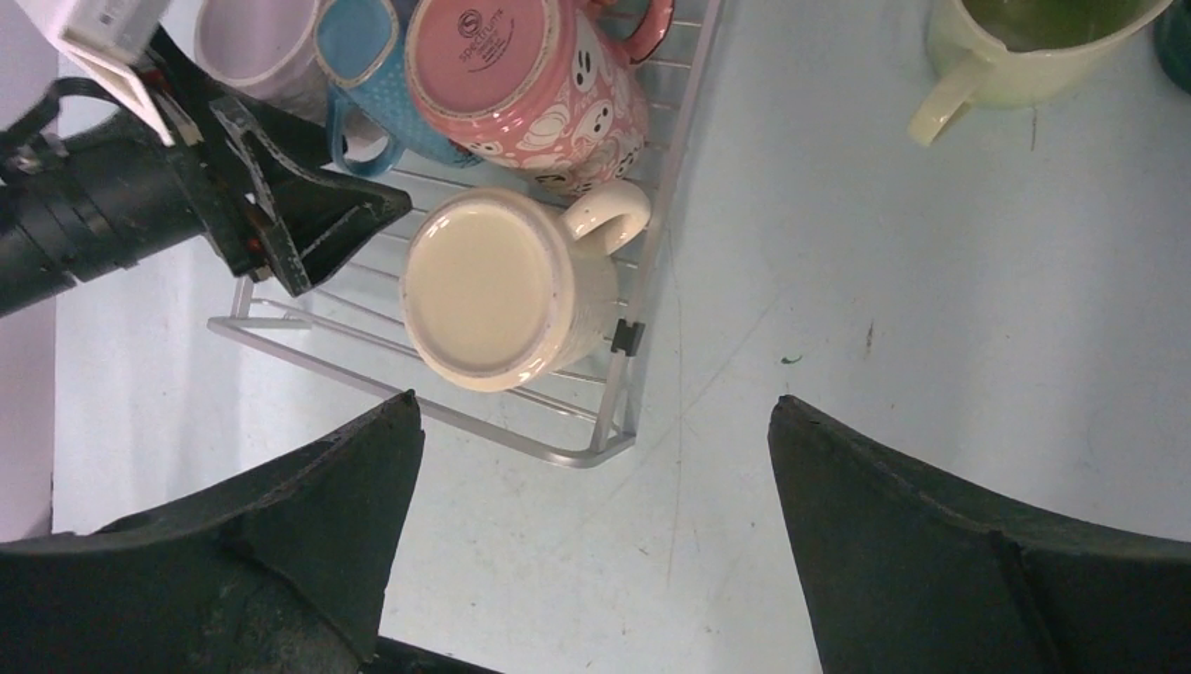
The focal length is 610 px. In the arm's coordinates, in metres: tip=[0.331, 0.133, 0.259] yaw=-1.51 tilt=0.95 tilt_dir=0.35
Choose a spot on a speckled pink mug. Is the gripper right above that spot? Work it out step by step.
Speckled pink mug: at (527, 91)
Spot straight below the gripper: (745, 364)
Error right in the image ≈ -0.065 m
Error up in the image ≈ 0.120 m
Image right, in the arm's axes = (cos(yaw), sin(yaw)) = (cos(-1.51), sin(-1.51)) = (0.061, -0.998)
Image up, in the arm's axes = (-sin(yaw), cos(yaw)) = (0.998, 0.061)
Move = error right · image right + error up · image up = -0.065 · (0.061, -0.998) + 0.120 · (0.998, 0.061) = (0.116, 0.072) m
Target = tip + move = (0.331, 0.133) + (0.116, 0.072) = (0.447, 0.205) m
Length of the move = √(0.116² + 0.072²) = 0.137 m
Lined up (within 0.02 m)? 0.137 ≥ 0.02, so no
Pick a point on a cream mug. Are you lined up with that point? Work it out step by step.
Cream mug: at (510, 291)
Spot straight below the gripper: (745, 364)
Error right in the image ≈ -0.093 m
Error up in the image ≈ 0.040 m
Image right, in the arm's axes = (cos(yaw), sin(yaw)) = (cos(-1.51), sin(-1.51)) = (0.061, -0.998)
Image up, in the arm's axes = (-sin(yaw), cos(yaw)) = (0.998, 0.061)
Move = error right · image right + error up · image up = -0.093 · (0.061, -0.998) + 0.040 · (0.998, 0.061) = (0.034, 0.095) m
Target = tip + move = (0.331, 0.133) + (0.034, 0.095) = (0.365, 0.228) m
Length of the move = √(0.034² + 0.095²) = 0.101 m
Lined up (within 0.02 m)? 0.101 ≥ 0.02, so no
